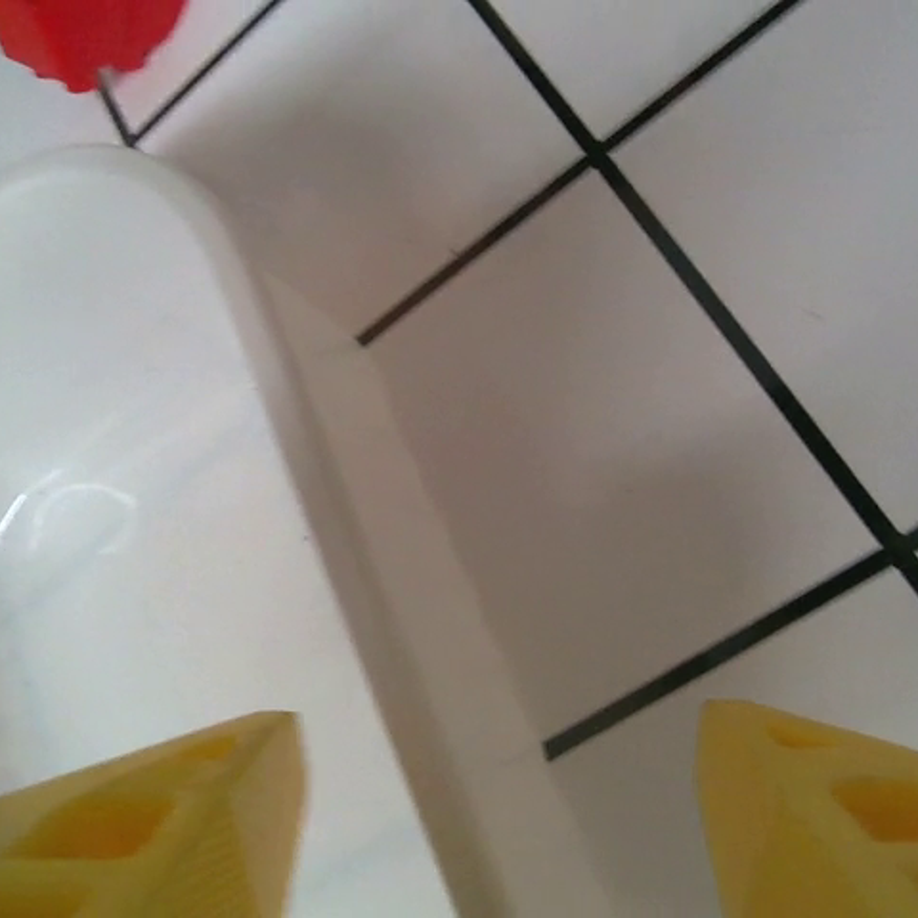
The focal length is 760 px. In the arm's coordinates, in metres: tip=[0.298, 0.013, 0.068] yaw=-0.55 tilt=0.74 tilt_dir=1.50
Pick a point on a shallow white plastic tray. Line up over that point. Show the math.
Shallow white plastic tray: at (155, 524)
Going straight down, the gripper lands at: (613, 692)
Error right in the image: about -0.119 m
Error up in the image: about 0.040 m
Image right, in the arm's axes = (cos(yaw), sin(yaw)) = (cos(-0.55), sin(-0.55)) = (0.853, -0.523)
Image up, in the arm's axes = (-sin(yaw), cos(yaw)) = (0.523, 0.853)
Move = error right * image right + error up * image up = -0.119 * (0.853, -0.523) + 0.040 * (0.523, 0.853) = (-0.081, 0.096) m
Target = tip + move = (0.298, 0.013) + (-0.081, 0.096) = (0.217, 0.109) m
Length of the move = sqrt((-0.081)^2 + 0.096^2) = 0.126 m
Lined up before moving (within 0.02 m)? 0.126 >= 0.02, so no
